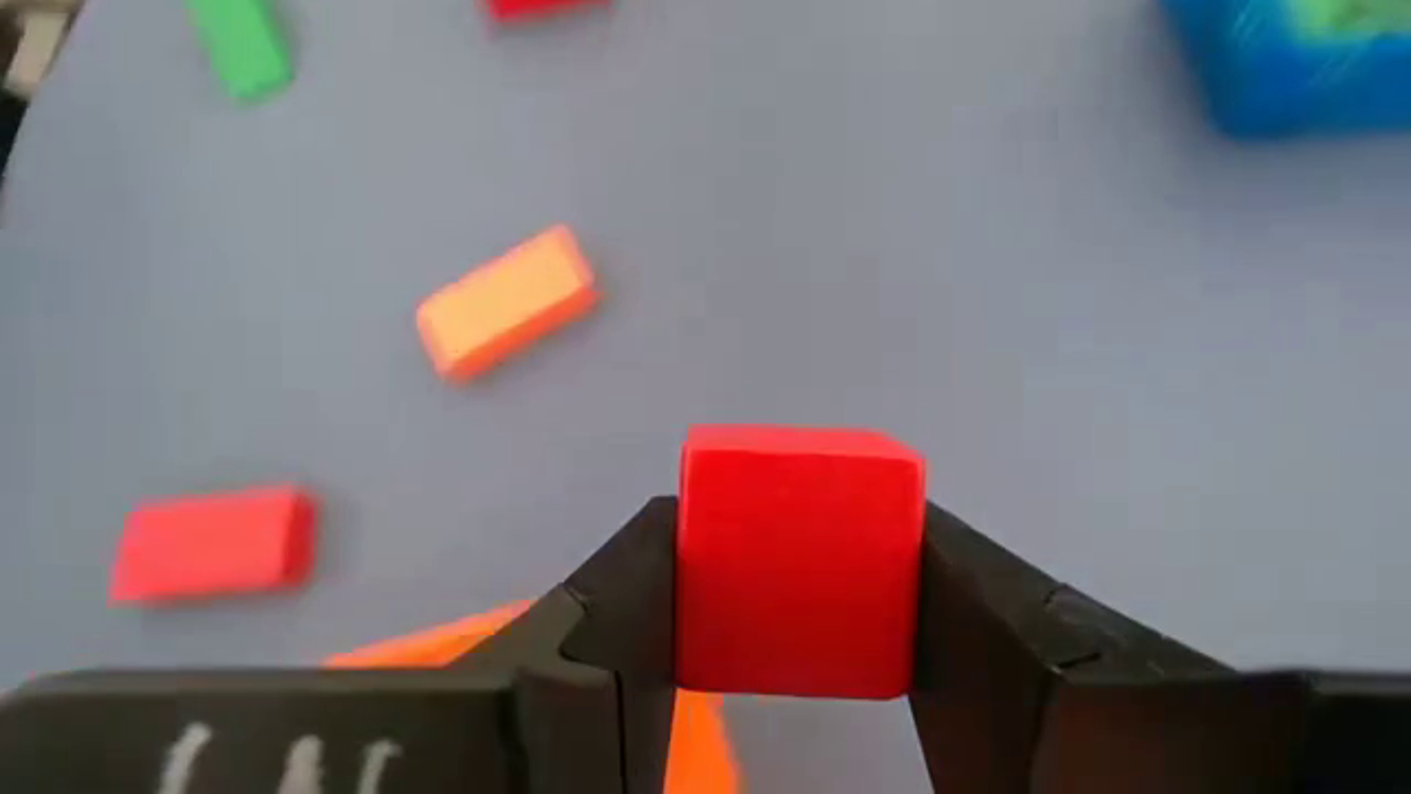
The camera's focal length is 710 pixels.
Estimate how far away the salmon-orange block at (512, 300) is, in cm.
25.1
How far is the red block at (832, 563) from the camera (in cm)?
8.6
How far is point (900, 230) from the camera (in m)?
0.27
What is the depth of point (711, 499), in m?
0.08
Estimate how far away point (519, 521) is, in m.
0.24
